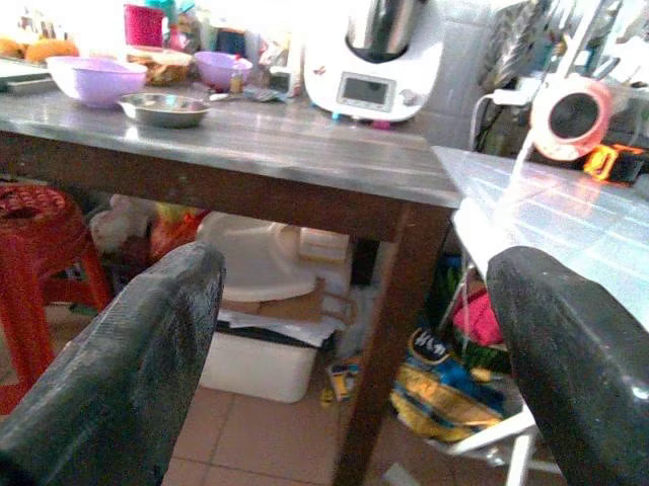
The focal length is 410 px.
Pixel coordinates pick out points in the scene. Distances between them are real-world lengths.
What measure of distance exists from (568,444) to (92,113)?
2.253ft

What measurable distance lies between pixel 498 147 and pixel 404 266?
0.625 meters

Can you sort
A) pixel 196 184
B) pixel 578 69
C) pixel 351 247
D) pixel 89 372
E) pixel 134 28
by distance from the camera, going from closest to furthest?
pixel 89 372
pixel 196 184
pixel 578 69
pixel 134 28
pixel 351 247

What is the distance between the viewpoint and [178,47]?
3.446 ft

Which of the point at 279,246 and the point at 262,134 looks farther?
the point at 279,246

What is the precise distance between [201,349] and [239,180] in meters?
0.488

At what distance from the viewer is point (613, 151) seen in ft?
2.430

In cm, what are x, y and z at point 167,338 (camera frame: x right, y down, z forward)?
(-2.6, 1.7, 6.8)

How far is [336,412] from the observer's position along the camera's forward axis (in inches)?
40.98

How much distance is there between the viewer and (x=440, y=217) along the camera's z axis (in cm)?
54.5

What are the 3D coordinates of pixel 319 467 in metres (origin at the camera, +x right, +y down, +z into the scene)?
(-0.010, 0.508, 0.907)

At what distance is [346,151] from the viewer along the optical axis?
0.636 metres

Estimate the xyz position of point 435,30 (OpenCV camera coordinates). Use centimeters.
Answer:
(24.1, -45.1, 88.7)

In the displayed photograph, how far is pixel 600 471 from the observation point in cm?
6.3

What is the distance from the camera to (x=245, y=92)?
0.933m

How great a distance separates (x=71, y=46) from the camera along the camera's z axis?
89.1 centimetres

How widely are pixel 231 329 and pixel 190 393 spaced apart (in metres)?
0.888

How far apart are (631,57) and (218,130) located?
866 millimetres

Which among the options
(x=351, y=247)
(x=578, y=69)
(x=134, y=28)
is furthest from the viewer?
(x=351, y=247)

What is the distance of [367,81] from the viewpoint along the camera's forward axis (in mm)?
858

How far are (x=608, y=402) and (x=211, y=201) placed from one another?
1.841 ft

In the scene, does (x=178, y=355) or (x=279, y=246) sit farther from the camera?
(x=279, y=246)

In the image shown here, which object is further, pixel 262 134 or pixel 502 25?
pixel 502 25
